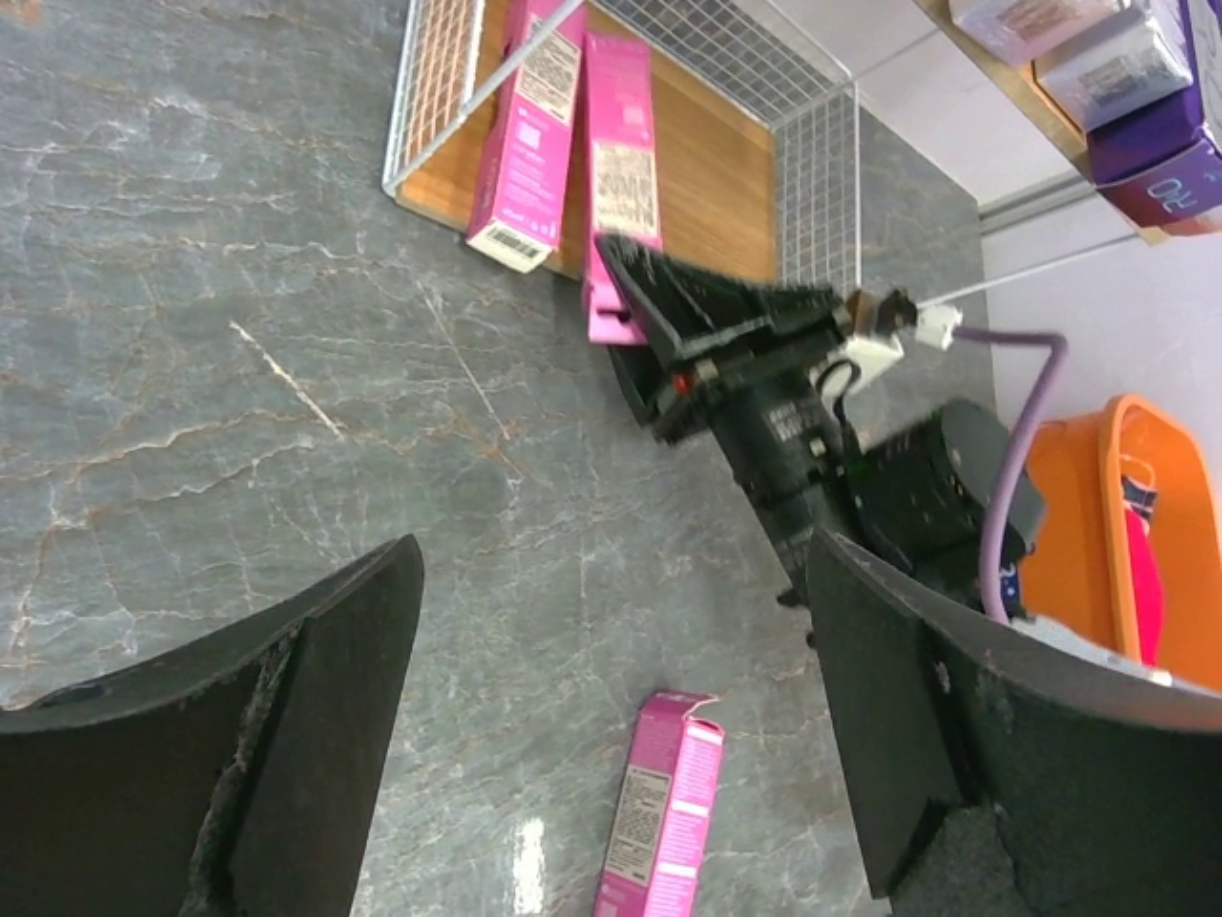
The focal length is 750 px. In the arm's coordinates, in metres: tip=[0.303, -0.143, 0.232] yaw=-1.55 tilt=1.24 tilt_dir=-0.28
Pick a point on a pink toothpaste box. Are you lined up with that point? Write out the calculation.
Pink toothpaste box: pixel (669, 793)
Going straight down, the gripper lands at: (278, 605)
Error right in the image ≈ 0.193 m
Error up in the image ≈ -0.091 m
Image right, in the arm's axes = (cos(yaw), sin(yaw)) = (cos(-1.55), sin(-1.55)) = (0.021, -1.000)
Image up, in the arm's axes = (-sin(yaw), cos(yaw)) = (1.000, 0.021)
Move = error right × image right + error up × image up = 0.193 × (0.021, -1.000) + (-0.091) × (1.000, 0.021) = (-0.087, -0.195) m
Target = tip + move = (0.303, -0.143) + (-0.087, -0.195) = (0.216, -0.338) m
Distance to move = √((-0.087)² + (-0.195)²) = 0.214 m
Lined up (within 0.02 m)? 0.214 ≥ 0.02, so no
